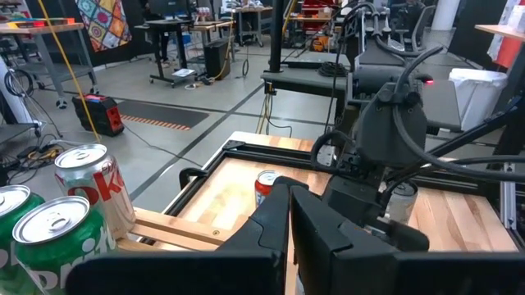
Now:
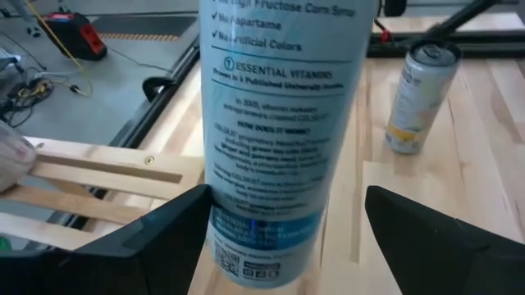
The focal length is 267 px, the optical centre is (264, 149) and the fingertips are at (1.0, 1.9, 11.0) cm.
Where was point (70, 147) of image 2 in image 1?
[156, 216]
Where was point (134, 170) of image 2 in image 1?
[207, 238]
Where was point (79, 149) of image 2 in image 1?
[163, 218]
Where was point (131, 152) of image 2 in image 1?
[201, 226]
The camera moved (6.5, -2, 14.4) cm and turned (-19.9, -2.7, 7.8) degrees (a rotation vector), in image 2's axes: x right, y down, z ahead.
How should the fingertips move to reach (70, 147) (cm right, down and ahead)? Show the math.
Same point in image 1: (156, 216)
Lens distortion: small
Without the rotation = (156, 216) rotated by (19.9, 2.7, -7.8) degrees = (177, 134)
Disparity in x = 177 - 70 = 107 px
Pixels from centre = 177 - 264 = -87 px
Depth = (focal length × move right - pixels from centre × move ahead) / disparity = (267 × 6.5 - (-87) × 14.4) / 107 = (1735.5 - (-1252.8)) / 107 = 2988.3 / 107 = 27.9 cm
Right of the camera ≈ -20.6 cm
Down from the camera ≈ -0.3 cm
Offset = (right, down, depth) - fingertips = (-20.6, -0.3, 27.9) - (1.0, 1.9, 11.0) = (-21.6, -2.2, 16.9) cm
Would the fingertips close on that exact spot? no
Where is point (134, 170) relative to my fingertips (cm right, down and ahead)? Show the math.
Same point in image 1: (207, 238)
Lens distortion: small
Without the rotation = (207, 238) rotated by (19.9, 2.7, -7.8) degrees = (229, 148)
Disparity in x = 229 - 134 = 95 px
Pixels from centre = 229 - 264 = -35 px
Depth = (focal length × move right - pixels from centre × move ahead) / disparity = (267 × 6.5 - (-35) × 14.4) / 95 = (1735.5 - (-504)) / 95 = 2239.5 / 95 = 23.6 cm
Right of the camera = (x - centre x) × depth / focal length = (134 - 264) × 23.6 / 267 = -11.5 cm
Down from the camera = (y - centre y) × depth / focal length = (170 - 149) × 23.6 / 267 = 1.9 cm
Offset = (right, down, depth) - fingertips = (-11.5, 1.9, 23.6) - (1.0, 1.9, 11.0) = (-12.5, 0.0, 12.6) cm
Would the fingertips close on that exact spot? no
